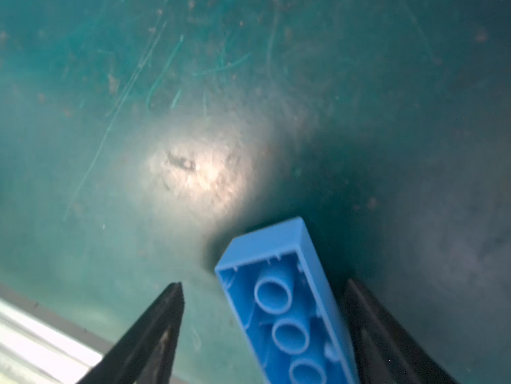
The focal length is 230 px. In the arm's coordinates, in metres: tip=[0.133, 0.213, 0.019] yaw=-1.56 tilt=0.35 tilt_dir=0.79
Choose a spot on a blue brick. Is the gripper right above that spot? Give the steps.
Blue brick: pixel (284, 293)
Where the gripper would land: (253, 297)
Error right in the image ≈ 0.013 m
Error up in the image ≈ 0.011 m
Image right, in the arm's axes = (cos(yaw), sin(yaw)) = (cos(-1.56), sin(-1.56)) = (0.011, -1.000)
Image up, in the arm's axes = (-sin(yaw), cos(yaw)) = (1.000, 0.011)
Move = error right × image right + error up × image up = 0.013 × (0.011, -1.000) + 0.011 × (1.000, 0.011) = (0.011, -0.013) m
Target = tip + move = (0.133, 0.213) + (0.011, -0.013) = (0.144, 0.200) m
Length of the move = √(0.011² + (-0.013)²) = 0.017 m
Lined up (within 0.02 m)? 0.017 < 0.02, so yes
